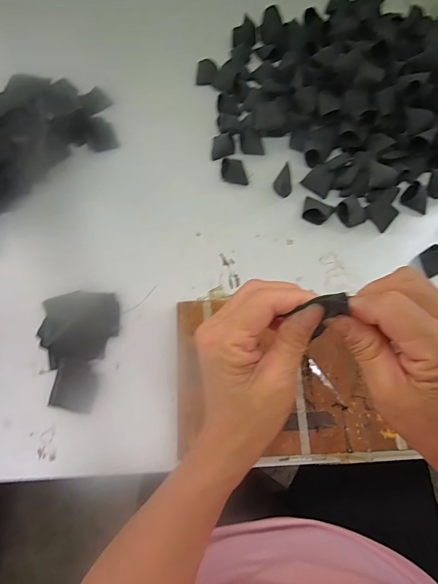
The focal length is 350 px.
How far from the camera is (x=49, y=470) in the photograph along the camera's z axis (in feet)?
1.21

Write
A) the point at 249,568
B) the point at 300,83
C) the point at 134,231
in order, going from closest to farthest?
the point at 249,568 < the point at 134,231 < the point at 300,83

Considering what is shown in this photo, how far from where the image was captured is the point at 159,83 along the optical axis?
58.4 cm

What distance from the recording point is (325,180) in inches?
19.38

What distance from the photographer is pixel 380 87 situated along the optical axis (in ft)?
1.64

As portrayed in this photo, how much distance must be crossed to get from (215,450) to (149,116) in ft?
1.72

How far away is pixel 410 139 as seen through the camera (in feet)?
1.66

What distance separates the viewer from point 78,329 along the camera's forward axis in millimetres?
409

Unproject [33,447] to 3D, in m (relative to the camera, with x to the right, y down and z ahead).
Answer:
(-0.201, 0.169, 0.377)

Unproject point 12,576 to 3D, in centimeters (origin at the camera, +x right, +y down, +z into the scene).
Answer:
(-56.7, 78.4, 95.5)

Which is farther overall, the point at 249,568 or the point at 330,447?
the point at 330,447

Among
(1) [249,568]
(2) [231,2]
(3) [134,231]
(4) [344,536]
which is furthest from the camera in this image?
(2) [231,2]

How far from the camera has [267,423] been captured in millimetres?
194

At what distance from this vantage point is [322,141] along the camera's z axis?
514 millimetres

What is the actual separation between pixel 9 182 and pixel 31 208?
0.136ft

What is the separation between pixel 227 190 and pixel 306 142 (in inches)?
5.54

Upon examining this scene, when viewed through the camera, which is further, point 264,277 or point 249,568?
point 264,277

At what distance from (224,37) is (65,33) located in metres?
0.27

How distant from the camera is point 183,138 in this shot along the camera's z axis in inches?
21.36

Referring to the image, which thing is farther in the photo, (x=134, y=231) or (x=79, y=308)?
(x=134, y=231)

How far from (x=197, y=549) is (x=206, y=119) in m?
0.55

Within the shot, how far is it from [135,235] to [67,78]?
1.043 ft

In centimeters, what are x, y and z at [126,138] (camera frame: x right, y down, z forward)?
(-14.4, -24.0, 54.0)
